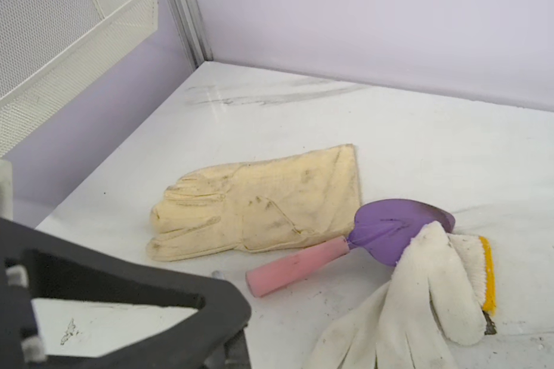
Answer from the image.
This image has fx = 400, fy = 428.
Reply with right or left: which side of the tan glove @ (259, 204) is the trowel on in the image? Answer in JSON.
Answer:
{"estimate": "right"}
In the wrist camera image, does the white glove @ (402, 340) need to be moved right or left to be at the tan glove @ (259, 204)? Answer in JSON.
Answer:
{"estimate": "left"}
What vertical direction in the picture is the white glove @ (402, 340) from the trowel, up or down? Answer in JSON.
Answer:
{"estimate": "down"}
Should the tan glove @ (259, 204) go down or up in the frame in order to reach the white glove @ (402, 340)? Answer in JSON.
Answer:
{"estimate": "down"}
